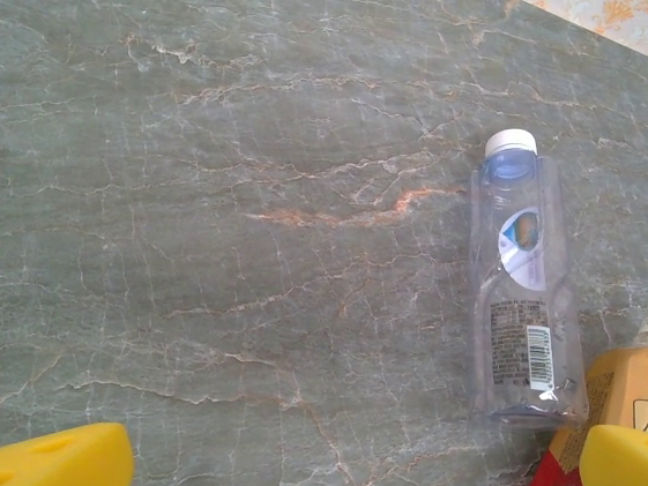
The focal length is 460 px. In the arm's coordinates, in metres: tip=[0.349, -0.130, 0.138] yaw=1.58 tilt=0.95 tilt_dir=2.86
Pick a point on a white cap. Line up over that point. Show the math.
White cap: at (508, 139)
Where the gripper would land: (254, 469)
Gap right in the image ~ 0.136 m
Gap up in the image ~ 0.193 m
Image right, in the arm's axes = (cos(yaw), sin(yaw)) = (cos(1.58), sin(1.58)) = (-0.009, 1.000)
Image up, in the arm's axes = (-sin(yaw), cos(yaw)) = (-1.000, -0.009)
Move = gap right * image right + gap up * image up = 0.136 * (-0.009, 1.000) + 0.193 * (-1.000, -0.009) = (-0.194, 0.134) m
Target = tip + move = (0.349, -0.130) + (-0.194, 0.134) = (0.155, 0.004) m
Distance to move = sqrt((-0.194)**2 + 0.134**2) = 0.236 m
Lined up before moving (within 0.02 m)? 0.236 >= 0.02, so no
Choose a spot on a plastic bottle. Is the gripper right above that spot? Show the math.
Plastic bottle: at (529, 366)
Where the gripper would land: (254, 469)
Gap right in the image ~ 0.113 m
Gap up in the image ~ 0.043 m
Image right, in the arm's axes = (cos(yaw), sin(yaw)) = (cos(1.58), sin(1.58)) = (-0.009, 1.000)
Image up, in the arm's axes = (-sin(yaw), cos(yaw)) = (-1.000, -0.009)
Move = gap right * image right + gap up * image up = 0.113 * (-0.009, 1.000) + 0.043 * (-1.000, -0.009) = (-0.044, 0.113) m
Target = tip + move = (0.349, -0.130) + (-0.044, 0.113) = (0.305, -0.017) m
Distance to move = sqrt((-0.044)**2 + 0.113**2) = 0.121 m
Lined up (within 0.02 m)? 0.121 >= 0.02, so no
